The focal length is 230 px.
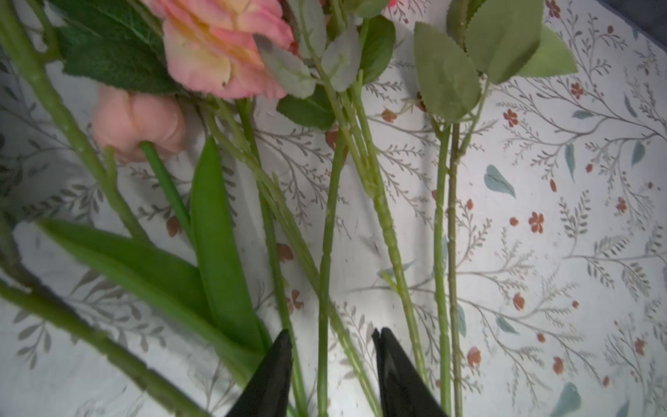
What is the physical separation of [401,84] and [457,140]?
54mm

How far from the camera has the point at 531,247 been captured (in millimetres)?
181

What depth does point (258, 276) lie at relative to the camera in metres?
0.129

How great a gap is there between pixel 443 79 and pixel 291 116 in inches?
3.60

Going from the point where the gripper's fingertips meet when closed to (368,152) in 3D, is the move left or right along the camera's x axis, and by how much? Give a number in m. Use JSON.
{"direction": "right", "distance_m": 0.021}

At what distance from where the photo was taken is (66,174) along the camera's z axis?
0.111 metres

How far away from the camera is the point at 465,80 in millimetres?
133

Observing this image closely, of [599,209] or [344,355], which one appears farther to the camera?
[599,209]

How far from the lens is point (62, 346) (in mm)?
105

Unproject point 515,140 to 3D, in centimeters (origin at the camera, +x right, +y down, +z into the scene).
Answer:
(14.7, -5.2, 18.9)

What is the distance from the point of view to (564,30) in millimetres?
220

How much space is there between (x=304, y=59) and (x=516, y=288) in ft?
0.665

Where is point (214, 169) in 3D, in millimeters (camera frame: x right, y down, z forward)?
(-57, -18, 113)

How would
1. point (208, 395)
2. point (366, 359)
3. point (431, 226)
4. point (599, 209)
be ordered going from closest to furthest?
point (208, 395) → point (366, 359) → point (431, 226) → point (599, 209)

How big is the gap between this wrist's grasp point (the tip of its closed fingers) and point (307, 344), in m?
0.045

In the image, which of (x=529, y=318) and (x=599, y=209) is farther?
(x=599, y=209)

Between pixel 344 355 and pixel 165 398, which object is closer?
pixel 165 398

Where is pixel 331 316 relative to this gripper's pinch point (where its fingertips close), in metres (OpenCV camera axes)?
(0.000, 0.007, 0.041)

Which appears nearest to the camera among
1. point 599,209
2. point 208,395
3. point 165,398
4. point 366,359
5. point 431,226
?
point 165,398

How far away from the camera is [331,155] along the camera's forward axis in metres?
0.148

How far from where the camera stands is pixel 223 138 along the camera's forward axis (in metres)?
0.119

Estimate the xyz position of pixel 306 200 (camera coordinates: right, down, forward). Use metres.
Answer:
(-0.016, -0.005, 0.140)

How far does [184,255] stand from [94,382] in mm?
62

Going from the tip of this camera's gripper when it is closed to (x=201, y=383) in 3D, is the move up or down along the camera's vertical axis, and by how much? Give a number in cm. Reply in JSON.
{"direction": "down", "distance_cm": 3.0}

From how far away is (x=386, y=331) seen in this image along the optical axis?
9.0 centimetres

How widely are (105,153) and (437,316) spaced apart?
0.192m
